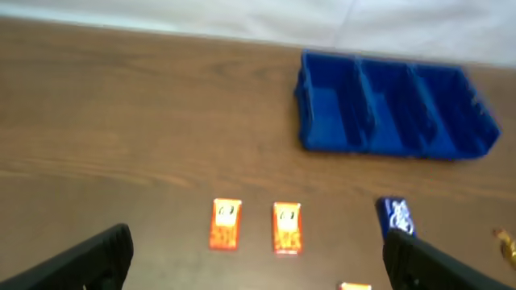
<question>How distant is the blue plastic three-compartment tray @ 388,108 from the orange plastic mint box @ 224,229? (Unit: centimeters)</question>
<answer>Approximately 38.0 centimeters.</answer>
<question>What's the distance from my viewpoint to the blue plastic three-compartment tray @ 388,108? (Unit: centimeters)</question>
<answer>Approximately 49.6 centimeters.</answer>
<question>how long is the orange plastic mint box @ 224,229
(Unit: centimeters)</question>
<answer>Approximately 6.5 centimeters.</answer>
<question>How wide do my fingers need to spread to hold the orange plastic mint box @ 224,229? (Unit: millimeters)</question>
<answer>Approximately 36 millimeters.</answer>
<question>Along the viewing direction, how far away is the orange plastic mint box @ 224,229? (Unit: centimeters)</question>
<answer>Approximately 34.4 centimeters.</answer>
